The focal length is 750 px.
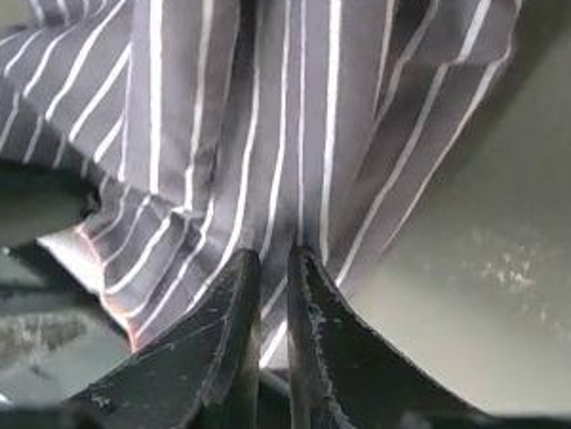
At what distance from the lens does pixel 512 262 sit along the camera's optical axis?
132 mm

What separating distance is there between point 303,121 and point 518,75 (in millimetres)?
33

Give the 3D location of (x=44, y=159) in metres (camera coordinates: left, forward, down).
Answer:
(0.051, 0.157, -0.012)

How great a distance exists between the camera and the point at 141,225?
0.153 meters

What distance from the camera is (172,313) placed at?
0.160 metres

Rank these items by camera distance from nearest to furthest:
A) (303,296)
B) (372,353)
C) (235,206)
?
(372,353), (303,296), (235,206)

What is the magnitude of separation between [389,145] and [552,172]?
0.085 ft

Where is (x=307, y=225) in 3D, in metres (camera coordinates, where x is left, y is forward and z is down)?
(-0.004, 0.129, 0.002)

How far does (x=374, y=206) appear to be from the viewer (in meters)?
0.132

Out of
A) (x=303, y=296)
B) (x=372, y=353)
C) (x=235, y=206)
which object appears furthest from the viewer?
(x=235, y=206)

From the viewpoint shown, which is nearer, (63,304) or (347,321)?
(347,321)

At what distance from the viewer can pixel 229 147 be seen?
12.9 centimetres

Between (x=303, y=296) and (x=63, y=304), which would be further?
(x=63, y=304)

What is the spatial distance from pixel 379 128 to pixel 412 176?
0.036ft

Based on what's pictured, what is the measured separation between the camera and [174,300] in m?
0.158

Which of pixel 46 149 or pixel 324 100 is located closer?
pixel 324 100

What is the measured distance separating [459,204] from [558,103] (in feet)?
0.094

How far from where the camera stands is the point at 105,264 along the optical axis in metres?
0.162

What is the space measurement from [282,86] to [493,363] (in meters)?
0.074

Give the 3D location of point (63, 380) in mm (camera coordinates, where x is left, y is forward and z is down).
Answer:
(84, 289, 63)

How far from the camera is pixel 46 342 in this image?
14.2cm

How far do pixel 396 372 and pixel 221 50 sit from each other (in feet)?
0.173

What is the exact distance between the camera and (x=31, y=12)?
0.143 m
